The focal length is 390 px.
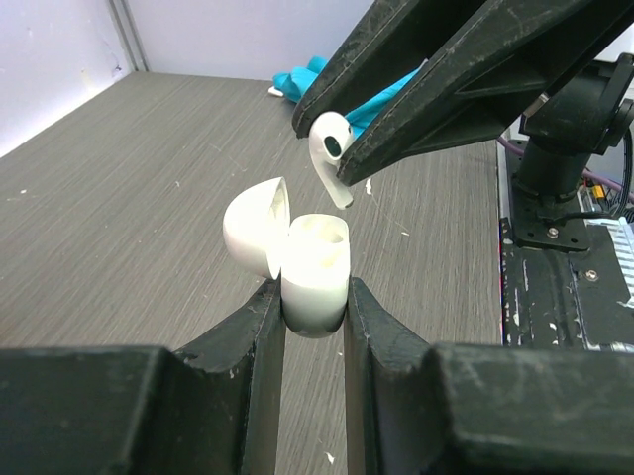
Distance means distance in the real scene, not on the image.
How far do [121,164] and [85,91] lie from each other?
0.969ft

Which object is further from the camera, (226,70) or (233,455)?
(226,70)

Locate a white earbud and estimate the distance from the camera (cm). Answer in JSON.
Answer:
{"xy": [330, 148], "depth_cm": 10.9}

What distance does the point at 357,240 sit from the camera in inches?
16.29

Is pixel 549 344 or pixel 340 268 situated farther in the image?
pixel 549 344

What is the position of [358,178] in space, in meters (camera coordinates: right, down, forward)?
(0.012, -0.018, 0.113)

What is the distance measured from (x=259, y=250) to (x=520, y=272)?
339mm

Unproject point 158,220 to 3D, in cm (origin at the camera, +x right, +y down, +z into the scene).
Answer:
(-18.7, -2.2, 45.6)

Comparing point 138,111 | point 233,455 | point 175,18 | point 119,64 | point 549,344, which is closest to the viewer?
point 233,455

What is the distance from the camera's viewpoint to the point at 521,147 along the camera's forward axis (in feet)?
1.641

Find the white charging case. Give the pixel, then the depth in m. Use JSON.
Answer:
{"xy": [316, 265], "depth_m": 0.112}

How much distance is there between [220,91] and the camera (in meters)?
0.706

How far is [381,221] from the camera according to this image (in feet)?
1.422

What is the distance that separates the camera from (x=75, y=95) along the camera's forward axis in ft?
2.328

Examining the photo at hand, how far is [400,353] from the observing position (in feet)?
0.248

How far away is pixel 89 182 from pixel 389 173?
399mm

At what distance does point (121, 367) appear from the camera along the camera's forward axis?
0.109ft

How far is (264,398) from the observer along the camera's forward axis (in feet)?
0.287

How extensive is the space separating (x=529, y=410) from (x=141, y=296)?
0.394 metres
